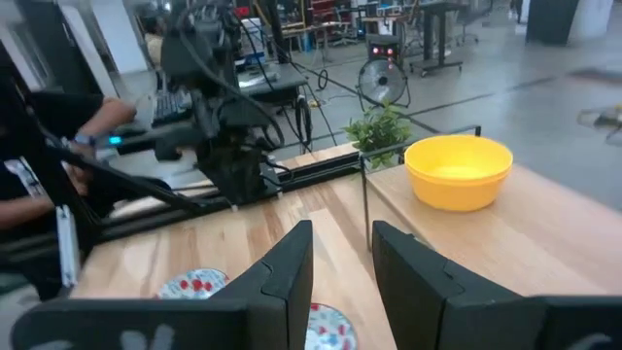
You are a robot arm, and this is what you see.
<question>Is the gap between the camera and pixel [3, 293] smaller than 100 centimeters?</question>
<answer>Yes</answer>
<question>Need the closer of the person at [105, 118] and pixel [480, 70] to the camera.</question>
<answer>person at [105, 118]</answer>
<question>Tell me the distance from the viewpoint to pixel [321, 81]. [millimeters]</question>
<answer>4499</answer>
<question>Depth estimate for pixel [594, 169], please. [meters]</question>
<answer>2.189</answer>
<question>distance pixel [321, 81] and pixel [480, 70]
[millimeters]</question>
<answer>2400</answer>
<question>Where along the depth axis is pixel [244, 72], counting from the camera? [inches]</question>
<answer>52.8</answer>
